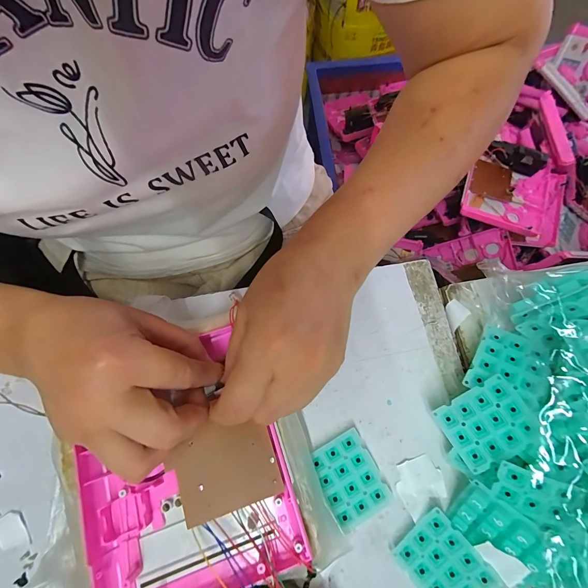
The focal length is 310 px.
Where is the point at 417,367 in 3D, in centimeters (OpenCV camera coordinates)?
(11.0, 6.6, 27.4)

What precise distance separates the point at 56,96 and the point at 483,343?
32.3cm

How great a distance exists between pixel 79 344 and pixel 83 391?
2.5 cm

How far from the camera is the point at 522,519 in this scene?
0.207m

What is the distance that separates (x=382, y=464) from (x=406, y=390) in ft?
0.206

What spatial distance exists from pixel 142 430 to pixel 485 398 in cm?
23.4

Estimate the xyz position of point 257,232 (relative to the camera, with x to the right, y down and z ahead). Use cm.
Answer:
(-3.9, -6.6, 33.0)

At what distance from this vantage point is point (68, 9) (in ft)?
0.422

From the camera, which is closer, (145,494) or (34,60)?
(34,60)

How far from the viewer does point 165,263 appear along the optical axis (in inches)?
12.62

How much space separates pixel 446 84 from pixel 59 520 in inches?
17.05

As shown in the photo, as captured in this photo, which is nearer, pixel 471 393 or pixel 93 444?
pixel 93 444

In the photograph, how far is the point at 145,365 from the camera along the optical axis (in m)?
0.173

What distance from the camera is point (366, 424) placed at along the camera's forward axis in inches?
10.27

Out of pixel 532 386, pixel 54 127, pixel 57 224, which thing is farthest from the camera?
pixel 532 386

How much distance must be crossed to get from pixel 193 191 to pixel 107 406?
146 mm

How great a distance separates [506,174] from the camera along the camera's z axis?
1.794ft

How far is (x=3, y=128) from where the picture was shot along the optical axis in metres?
0.159

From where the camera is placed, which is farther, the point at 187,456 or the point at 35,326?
the point at 187,456

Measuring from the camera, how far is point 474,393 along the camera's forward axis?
0.778 ft

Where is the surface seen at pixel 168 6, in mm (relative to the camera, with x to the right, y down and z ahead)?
(-52, -119, 128)

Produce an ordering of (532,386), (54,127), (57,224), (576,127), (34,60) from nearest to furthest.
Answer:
1. (34,60)
2. (54,127)
3. (57,224)
4. (532,386)
5. (576,127)

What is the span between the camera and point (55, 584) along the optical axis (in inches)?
8.47
